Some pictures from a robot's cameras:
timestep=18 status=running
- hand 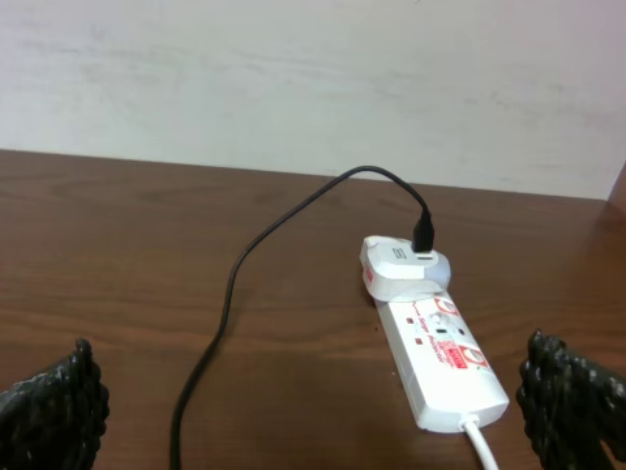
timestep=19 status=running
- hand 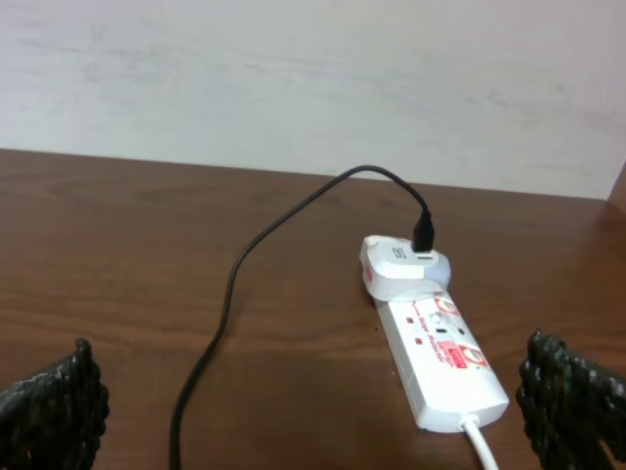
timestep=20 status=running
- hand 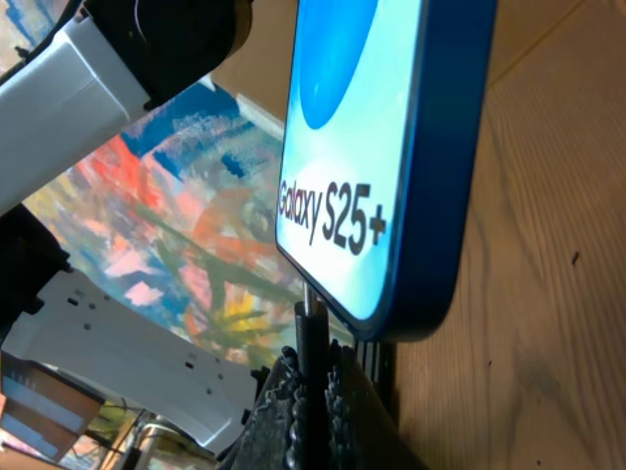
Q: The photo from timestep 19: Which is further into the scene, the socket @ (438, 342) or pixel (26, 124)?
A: pixel (26, 124)
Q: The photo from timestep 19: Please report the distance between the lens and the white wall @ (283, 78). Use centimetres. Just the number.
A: 55
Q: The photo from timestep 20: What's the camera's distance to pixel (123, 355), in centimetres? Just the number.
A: 33
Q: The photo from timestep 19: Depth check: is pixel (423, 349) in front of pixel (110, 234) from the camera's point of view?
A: yep
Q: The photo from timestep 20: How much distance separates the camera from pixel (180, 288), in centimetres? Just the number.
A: 124
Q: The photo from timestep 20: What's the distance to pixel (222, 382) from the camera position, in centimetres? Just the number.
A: 36
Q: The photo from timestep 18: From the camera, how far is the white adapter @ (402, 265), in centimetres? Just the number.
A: 34
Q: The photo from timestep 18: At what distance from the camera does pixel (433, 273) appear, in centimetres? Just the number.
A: 34
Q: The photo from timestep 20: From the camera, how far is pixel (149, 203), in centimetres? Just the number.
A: 104
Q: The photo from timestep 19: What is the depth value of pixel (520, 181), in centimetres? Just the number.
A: 66
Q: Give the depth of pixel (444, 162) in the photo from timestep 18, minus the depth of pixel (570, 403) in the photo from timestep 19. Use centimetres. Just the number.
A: 56
